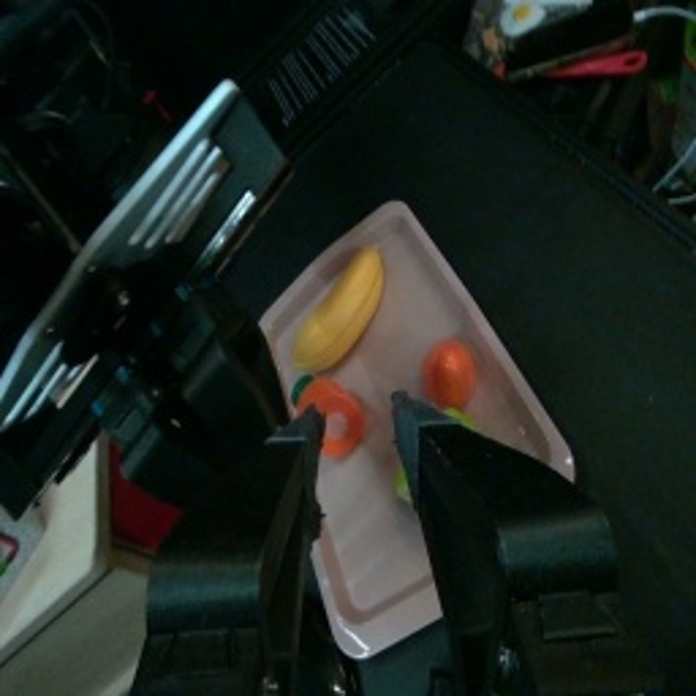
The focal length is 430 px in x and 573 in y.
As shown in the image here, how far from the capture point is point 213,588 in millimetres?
69

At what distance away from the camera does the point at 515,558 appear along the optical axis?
7.1cm

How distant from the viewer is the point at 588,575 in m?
0.07

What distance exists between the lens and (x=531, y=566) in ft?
0.23

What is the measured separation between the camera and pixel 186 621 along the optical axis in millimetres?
69
